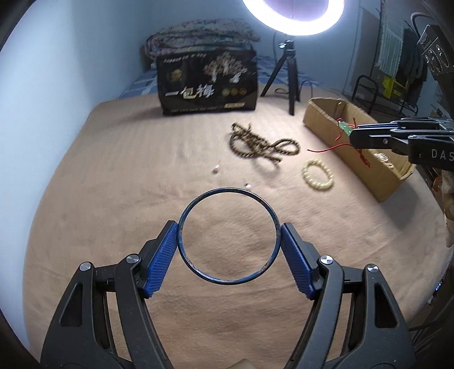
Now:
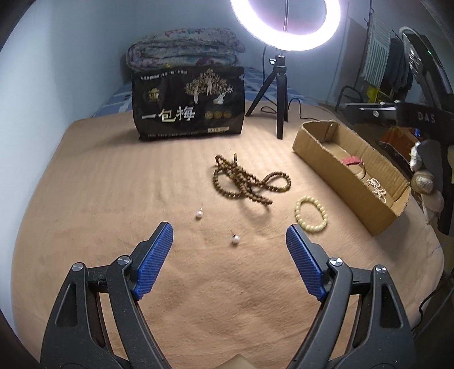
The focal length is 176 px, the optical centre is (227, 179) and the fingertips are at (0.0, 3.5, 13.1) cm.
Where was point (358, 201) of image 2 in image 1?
[362, 167]
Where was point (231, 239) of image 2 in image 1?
[244, 188]
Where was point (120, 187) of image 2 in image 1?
[146, 150]
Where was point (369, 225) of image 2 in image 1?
[374, 190]
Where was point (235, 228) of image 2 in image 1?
[248, 180]
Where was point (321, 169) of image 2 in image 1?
[328, 139]
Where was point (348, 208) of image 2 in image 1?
[354, 173]
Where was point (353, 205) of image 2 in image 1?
[358, 171]
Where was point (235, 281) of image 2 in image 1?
[245, 223]
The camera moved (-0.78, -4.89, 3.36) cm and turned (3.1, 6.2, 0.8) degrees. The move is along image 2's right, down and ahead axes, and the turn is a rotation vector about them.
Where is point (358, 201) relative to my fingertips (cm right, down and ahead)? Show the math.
In image 1: (362, 167)
Lens distortion: too large to triangulate
Estimated depth ≈ 23.0 cm
Right of the camera ≈ 21.8 cm
Down from the camera ≈ 3.7 cm
From the fingertips = (right, down, depth) - fingertips = (21.8, 3.7, 23.0) - (0.0, 3.5, 13.1) = (21.8, 0.2, 9.9) cm
Is that point where the fingertips would close? no
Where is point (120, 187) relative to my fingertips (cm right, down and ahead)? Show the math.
In image 1: (146, 150)
Lens distortion: too large to triangulate
Estimated depth ≈ 24.9 cm
Right of the camera ≈ -17.5 cm
Down from the camera ≈ 1.4 cm
From the fingertips = (right, down, depth) - fingertips = (-17.5, 1.4, 24.9) - (0.0, 3.5, 13.1) = (-17.5, -2.1, 11.8) cm
Is that point where the fingertips would close? no
